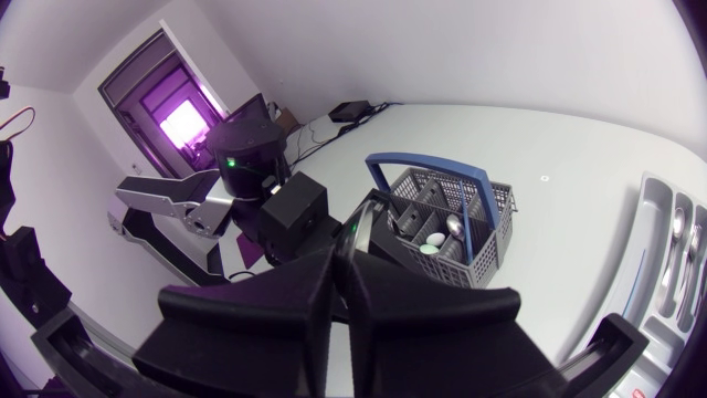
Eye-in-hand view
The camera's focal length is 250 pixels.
**Question:** Could you tell me how far apart the surface at (310, 138) and the surface at (388, 129) really are, in centimetres? Roughly is fine.
**Answer:** 55

**Question:** camera to the surface at (388, 129) longer than camera to the surface at (171, 8)? (yes/no)
**Answer:** no

**Question:** Can you tell how far the surface at (268, 158) is from the camera, in centimetres? Roughly is fine.
**Answer:** 19

**Question:** Say the depth of the surface at (310, 138). Measure in centimetres. Roughly is fine.
**Answer:** 135

**Question:** For the surface at (534, 254) and the surface at (493, 215), which is farther from the camera?
**Answer:** surface at (534, 254)

**Question:** From where this photo was taken, how far away is the surface at (228, 232), in centimetres? Roughly is fine.
**Answer:** 104

